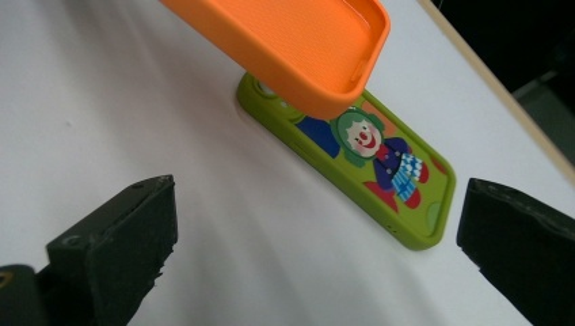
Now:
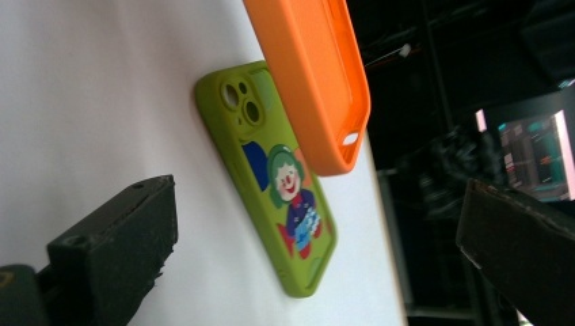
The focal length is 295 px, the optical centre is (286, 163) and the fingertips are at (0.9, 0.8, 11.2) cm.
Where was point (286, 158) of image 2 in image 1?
[353, 116]
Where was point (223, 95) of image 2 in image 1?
[258, 90]
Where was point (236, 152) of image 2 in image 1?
[291, 132]
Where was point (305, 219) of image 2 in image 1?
[402, 167]
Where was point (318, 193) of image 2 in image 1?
[408, 136]
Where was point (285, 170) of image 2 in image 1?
[356, 128]
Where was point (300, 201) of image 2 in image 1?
[387, 152]
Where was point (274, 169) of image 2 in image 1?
[342, 131]
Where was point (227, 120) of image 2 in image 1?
[269, 107]
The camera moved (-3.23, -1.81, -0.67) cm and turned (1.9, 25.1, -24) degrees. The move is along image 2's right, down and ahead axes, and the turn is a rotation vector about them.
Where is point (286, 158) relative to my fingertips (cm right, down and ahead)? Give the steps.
In image 1: (353, 116)
Lens distortion: small
With the camera's turn undone = (353, 116) rotated by (-1.9, -25.1, 24) degrees = (237, 130)
Shift in x = 237 − 286 = -49 px
Pixels from centre = 237 − 286 = -49 px
Depth = (focal length × move right − pixels from centre × move ahead) / shift = (295 × (-3.23) − (-49) × (-0.67)) / (-49) = (-952.85 − 32.83) / (-49) = -985.68 / (-49) = 20.1 cm
Right of the camera = (x − centre x) × depth / focal length = (286 − 286) × 20.1 / 295 = 0.0 cm
Down from the camera = (y − centre y) × depth / focal length = (158 − 163) × 20.1 / 295 = -0.3 cm
Offset = (right, down, depth) − fingertips = (0.0, -0.3, 20.1) − (0.9, 0.8, 11.2) = (-0.9, -1.1, 8.9) cm
Between the fingers? no
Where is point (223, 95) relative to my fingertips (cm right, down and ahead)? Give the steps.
In image 1: (258, 90)
Lens distortion: small
With the camera's turn undone = (258, 90) rotated by (-1.9, -25.1, 24) degrees = (154, 57)
Shift in x = 154 − 223 = -69 px
Pixels from centre = 154 − 286 = -132 px
Depth = (focal length × move right − pixels from centre × move ahead) / shift = (295 × (-3.23) − (-132) × (-0.67)) / (-69) = (-952.85 − 88.44) / (-69) = -1041.29 / (-69) = 15.1 cm
Right of the camera = (x − centre x) × depth / focal length = (223 − 286) × 15.1 / 295 = -3.2 cm
Down from the camera = (y − centre y) × depth / focal length = (95 − 163) × 15.1 / 295 = -3.5 cm
Offset = (right, down, depth) − fingertips = (-3.2, -3.5, 15.1) − (0.9, 0.8, 11.2) = (-4.1, -4.3, 3.9) cm
Between the fingers? no
